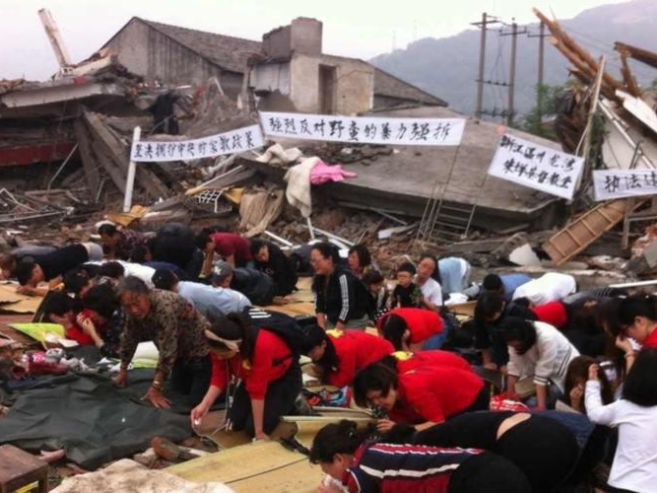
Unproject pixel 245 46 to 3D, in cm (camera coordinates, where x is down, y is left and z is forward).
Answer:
(-828, 344, 2888)

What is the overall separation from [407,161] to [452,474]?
11665mm

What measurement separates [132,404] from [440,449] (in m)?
2.68

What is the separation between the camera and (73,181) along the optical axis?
1668cm

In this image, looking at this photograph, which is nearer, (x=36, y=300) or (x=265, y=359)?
(x=265, y=359)

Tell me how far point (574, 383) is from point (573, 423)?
743mm

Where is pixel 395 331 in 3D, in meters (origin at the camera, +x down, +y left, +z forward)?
(0.65, -0.51, 5.29)

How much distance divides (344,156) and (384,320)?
9.28 metres

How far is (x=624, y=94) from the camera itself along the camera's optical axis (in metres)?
11.8

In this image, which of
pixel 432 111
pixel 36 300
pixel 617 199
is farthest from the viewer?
pixel 432 111

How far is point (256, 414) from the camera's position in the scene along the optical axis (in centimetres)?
441

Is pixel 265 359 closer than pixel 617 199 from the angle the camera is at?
Yes

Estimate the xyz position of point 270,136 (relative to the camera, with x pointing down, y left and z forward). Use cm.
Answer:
(-236, 125, 1495)

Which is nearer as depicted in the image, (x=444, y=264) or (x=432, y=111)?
(x=444, y=264)

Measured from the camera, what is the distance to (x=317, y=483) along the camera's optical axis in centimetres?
391

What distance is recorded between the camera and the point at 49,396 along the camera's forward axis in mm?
4807

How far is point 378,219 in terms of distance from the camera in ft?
43.2

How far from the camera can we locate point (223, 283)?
716cm

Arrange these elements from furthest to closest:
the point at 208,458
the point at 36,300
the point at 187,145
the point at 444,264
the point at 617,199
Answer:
1. the point at 187,145
2. the point at 617,199
3. the point at 444,264
4. the point at 36,300
5. the point at 208,458

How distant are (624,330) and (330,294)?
2747 millimetres

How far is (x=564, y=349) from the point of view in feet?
16.0

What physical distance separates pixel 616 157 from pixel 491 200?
2.13 m

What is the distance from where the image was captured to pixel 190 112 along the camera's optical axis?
58.1ft
